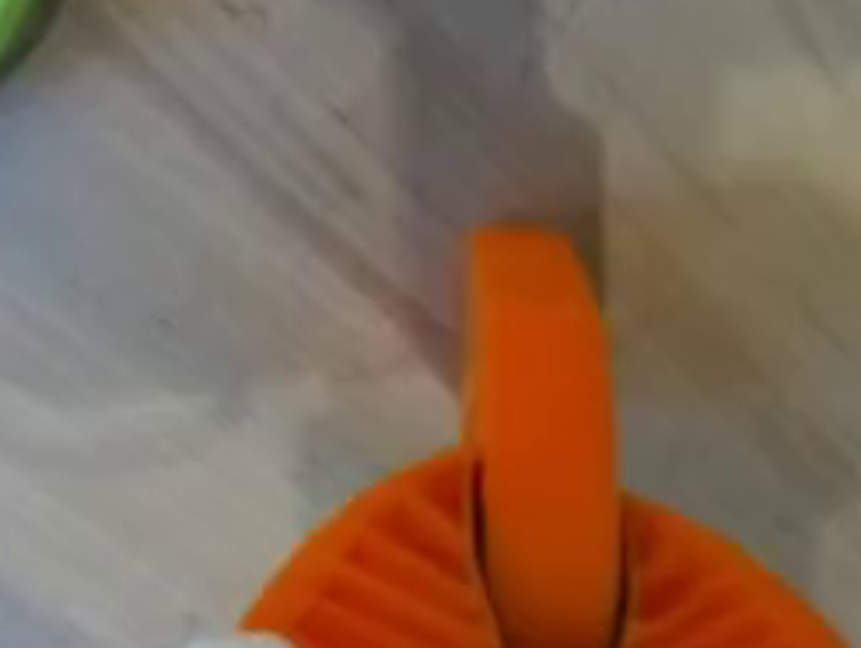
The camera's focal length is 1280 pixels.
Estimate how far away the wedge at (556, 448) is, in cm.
18.7
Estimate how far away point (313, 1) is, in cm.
22.2
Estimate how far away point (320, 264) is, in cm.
24.2
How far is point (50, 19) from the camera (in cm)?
21.5
